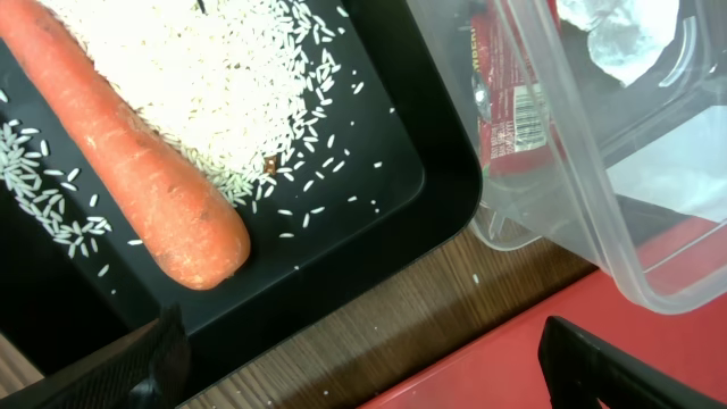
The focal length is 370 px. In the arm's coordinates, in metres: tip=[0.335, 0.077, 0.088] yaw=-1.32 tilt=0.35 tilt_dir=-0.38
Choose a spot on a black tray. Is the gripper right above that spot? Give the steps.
Black tray: pixel (307, 273)
Spot straight below the gripper: (321, 239)
Error right in the picture ≈ -0.007 m
Error up in the picture ≈ -0.017 m
Picture right, in the arm's axes = (cos(yaw), sin(yaw)) = (cos(-1.32), sin(-1.32)) = (0.248, -0.969)
Picture up, in the arm's axes = (-sin(yaw), cos(yaw)) = (0.969, 0.248)
Move = error right × picture right + error up × picture up = -0.007 × (0.248, -0.969) + (-0.017) × (0.969, 0.248) = (-0.018, 0.003) m
Goal = tip + move = (0.335, 0.077) + (-0.018, 0.003) = (0.317, 0.080) m
Distance to move = √((-0.018)² + 0.003²) = 0.018 m
Lined up (within 0.02 m)? 0.018 < 0.02, so yes
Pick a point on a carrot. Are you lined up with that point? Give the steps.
Carrot: pixel (185, 220)
Spot straight below the gripper: (321, 239)
Error right in the picture ≈ -0.055 m
Error up in the picture ≈ 0.018 m
Picture right, in the arm's axes = (cos(yaw), sin(yaw)) = (cos(-1.32), sin(-1.32)) = (0.248, -0.969)
Picture up, in the arm's axes = (-sin(yaw), cos(yaw)) = (0.969, 0.248)
Move = error right × picture right + error up × picture up = -0.055 × (0.248, -0.969) + 0.018 × (0.969, 0.248) = (0.004, 0.058) m
Goal = tip + move = (0.335, 0.077) + (0.004, 0.058) = (0.339, 0.135) m
Distance to move = √(0.004² + 0.058²) = 0.058 m
Lined up (within 0.02 m)? 0.058 ≥ 0.02, so no
